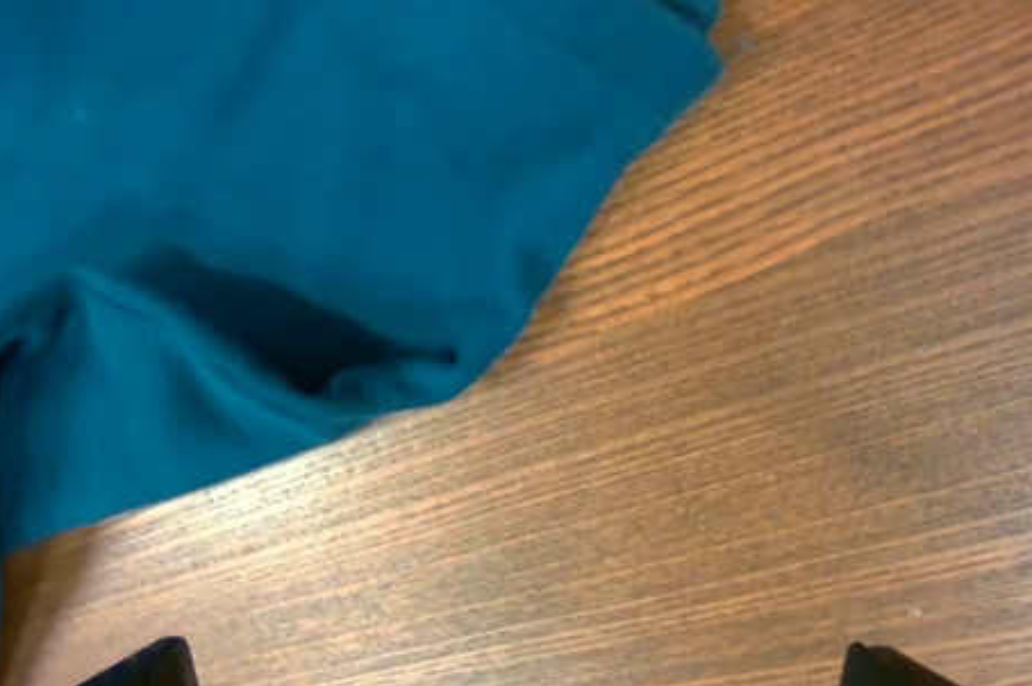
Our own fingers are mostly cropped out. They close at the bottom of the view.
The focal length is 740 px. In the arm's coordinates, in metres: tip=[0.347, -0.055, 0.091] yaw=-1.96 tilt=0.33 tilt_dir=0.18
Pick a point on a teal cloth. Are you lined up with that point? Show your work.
Teal cloth: pixel (201, 216)
Spot straight below the gripper: (606, 479)
Gap right in the image: about -0.116 m
Gap up in the image: about 0.069 m
Image right, in the arm's axes = (cos(yaw), sin(yaw)) = (cos(-1.96), sin(-1.96)) = (-0.379, -0.925)
Image up, in the arm's axes = (-sin(yaw), cos(yaw)) = (0.925, -0.379)
Move = gap right * image right + gap up * image up = -0.116 * (-0.379, -0.925) + 0.069 * (0.925, -0.379) = (0.108, 0.081) m
New position = tip + move = (0.347, -0.055) + (0.108, 0.081) = (0.455, 0.026) m
Length of the move = sqrt(0.108^2 + 0.081^2) = 0.135 m
Lined up (within 0.02 m)? 0.135 >= 0.02, so no
